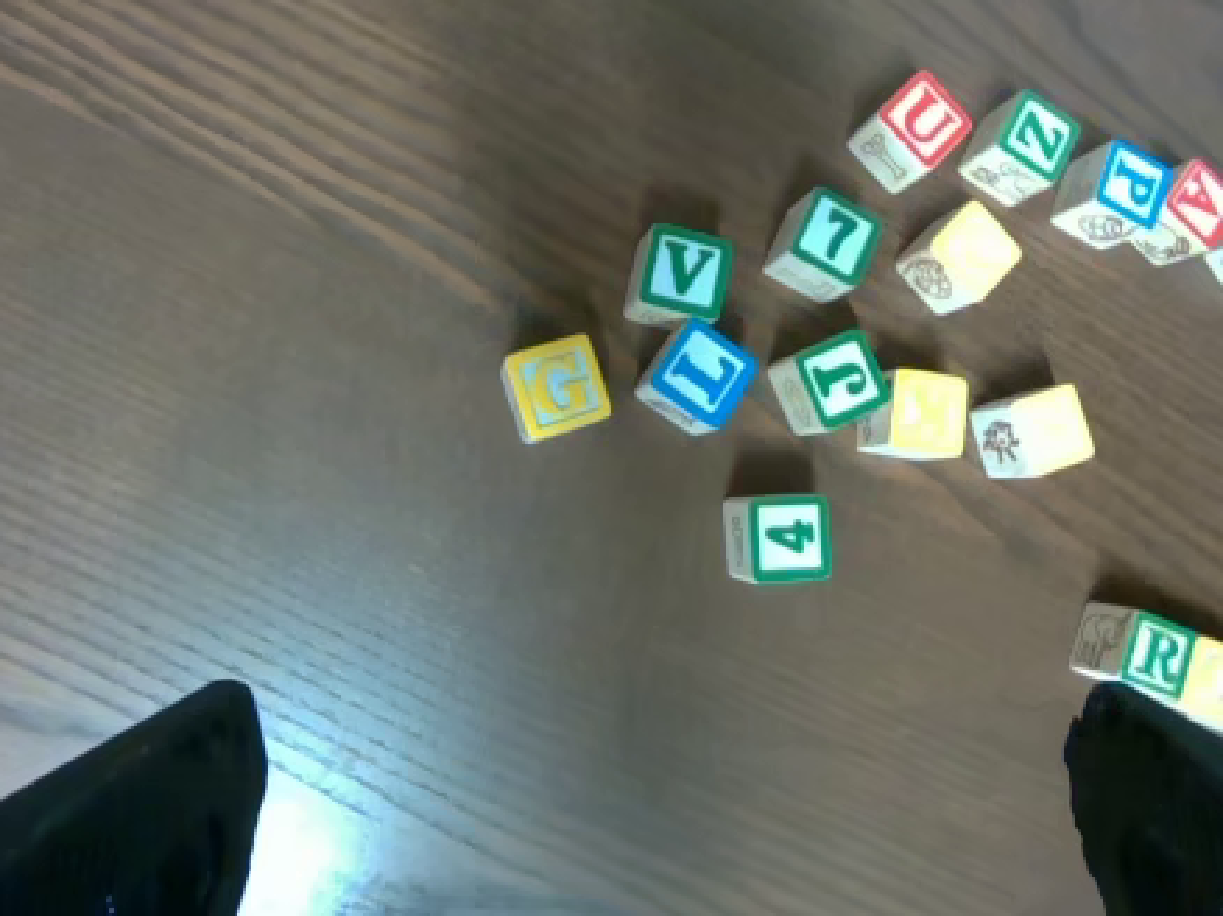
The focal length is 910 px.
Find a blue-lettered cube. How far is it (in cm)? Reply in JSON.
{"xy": [699, 375], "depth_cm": 32.1}
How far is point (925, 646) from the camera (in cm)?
36.5
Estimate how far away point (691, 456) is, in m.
0.350
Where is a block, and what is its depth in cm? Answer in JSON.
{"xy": [961, 258], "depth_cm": 34.8}
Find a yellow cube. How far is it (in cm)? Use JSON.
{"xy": [911, 428], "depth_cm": 33.8}
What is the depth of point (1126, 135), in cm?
40.8
